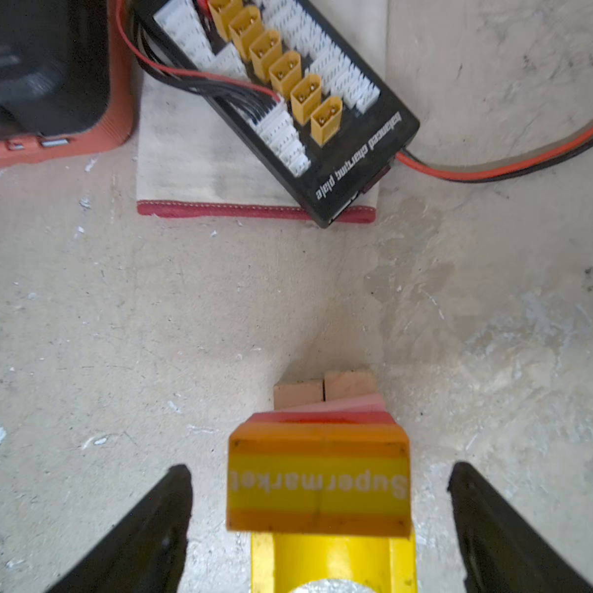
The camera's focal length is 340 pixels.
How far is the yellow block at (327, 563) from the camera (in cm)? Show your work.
Actual size: about 5.7 cm
Opposite edges: (251, 563), (415, 563)
Size in the image = 415 - 251 = 164 px
Depth = focal length * actual size / size in the image = 340 * 5.7 / 164 = 11.8 cm
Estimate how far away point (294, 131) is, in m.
0.165
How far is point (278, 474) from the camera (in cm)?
10.5
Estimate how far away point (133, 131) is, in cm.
19.7
